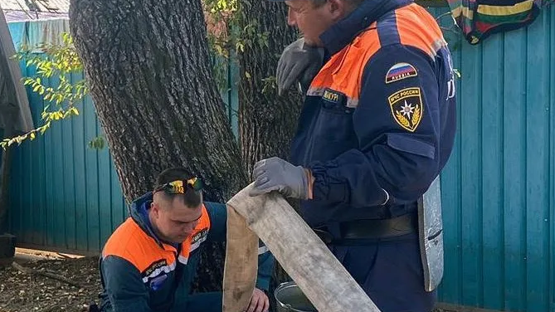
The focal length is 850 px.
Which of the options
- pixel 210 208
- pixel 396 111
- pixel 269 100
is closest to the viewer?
pixel 396 111

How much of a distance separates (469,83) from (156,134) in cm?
226

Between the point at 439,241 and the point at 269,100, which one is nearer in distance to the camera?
the point at 439,241

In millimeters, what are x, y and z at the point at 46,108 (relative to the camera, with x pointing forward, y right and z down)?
(7456, -2022, -416)

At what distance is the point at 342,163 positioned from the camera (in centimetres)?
234

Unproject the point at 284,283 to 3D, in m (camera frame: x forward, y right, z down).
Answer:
(4.52, 0.03, 0.68)

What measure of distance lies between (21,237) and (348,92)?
6.01 m

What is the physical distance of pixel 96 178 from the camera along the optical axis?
7191 mm

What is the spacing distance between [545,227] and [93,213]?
12.5 ft

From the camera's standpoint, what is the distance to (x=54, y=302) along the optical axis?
5.89m

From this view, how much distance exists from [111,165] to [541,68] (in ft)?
11.6

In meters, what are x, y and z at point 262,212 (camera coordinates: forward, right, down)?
(2.42, -0.04, 0.16)

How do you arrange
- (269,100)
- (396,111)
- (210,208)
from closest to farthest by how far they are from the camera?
(396,111) → (210,208) → (269,100)

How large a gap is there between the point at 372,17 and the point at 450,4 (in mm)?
2931

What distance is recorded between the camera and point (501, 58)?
5245 mm

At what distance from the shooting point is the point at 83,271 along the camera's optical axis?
674 centimetres

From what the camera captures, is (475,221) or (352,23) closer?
(352,23)

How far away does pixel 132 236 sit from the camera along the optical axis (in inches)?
140

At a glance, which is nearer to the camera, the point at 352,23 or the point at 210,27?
the point at 352,23

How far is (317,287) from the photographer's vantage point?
86.6 inches

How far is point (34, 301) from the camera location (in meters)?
5.94

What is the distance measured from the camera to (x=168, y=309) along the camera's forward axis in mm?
3791

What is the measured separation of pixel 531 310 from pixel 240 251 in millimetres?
3185
